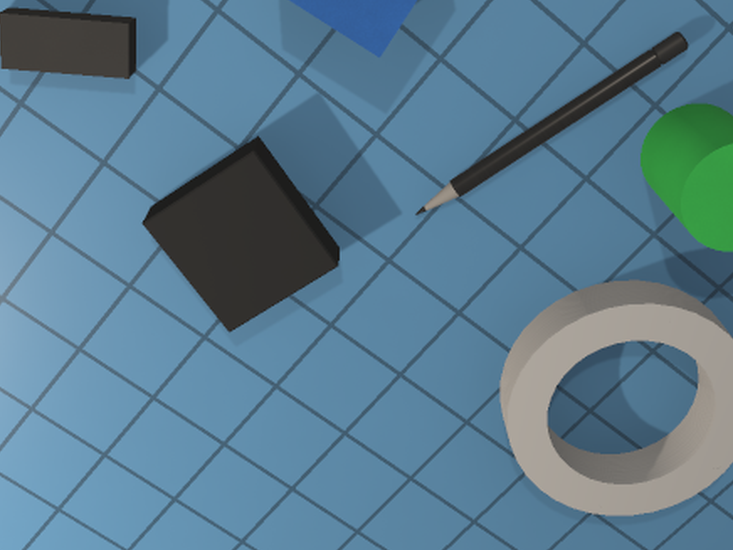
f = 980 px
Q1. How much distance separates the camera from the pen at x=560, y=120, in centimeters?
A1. 40.8 cm

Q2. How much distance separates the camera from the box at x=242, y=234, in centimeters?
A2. 41.2 cm

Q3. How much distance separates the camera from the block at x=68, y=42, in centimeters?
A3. 38.6 cm

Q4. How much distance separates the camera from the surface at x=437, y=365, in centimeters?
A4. 46.6 cm

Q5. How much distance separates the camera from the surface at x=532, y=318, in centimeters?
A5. 45.6 cm

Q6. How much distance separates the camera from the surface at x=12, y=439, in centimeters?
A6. 47.9 cm

